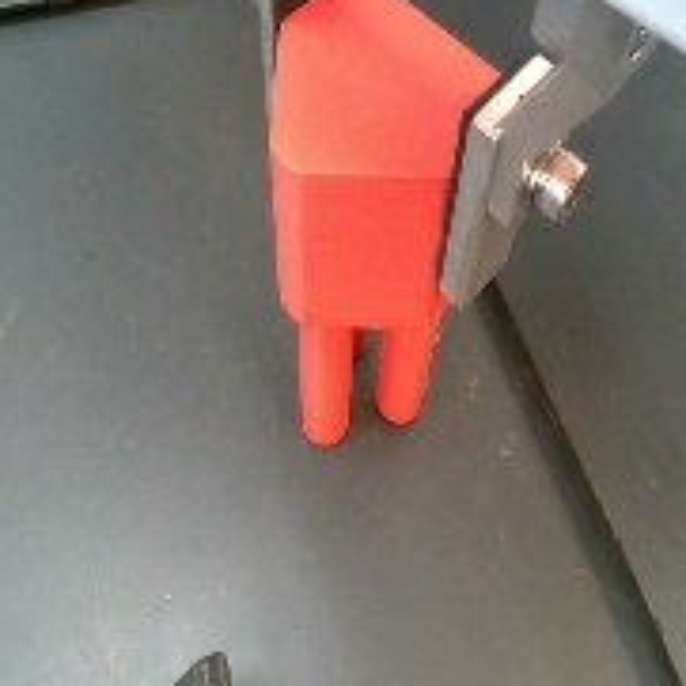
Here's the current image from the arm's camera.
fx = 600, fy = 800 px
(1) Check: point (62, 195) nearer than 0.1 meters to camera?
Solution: No.
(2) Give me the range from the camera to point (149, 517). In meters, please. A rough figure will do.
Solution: 0.19 meters.
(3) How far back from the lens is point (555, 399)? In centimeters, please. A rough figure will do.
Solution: 20 centimeters.
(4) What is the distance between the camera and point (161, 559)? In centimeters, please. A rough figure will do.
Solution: 18 centimeters.
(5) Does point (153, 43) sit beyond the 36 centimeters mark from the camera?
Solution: No.
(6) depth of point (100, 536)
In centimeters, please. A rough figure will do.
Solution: 19 centimeters.
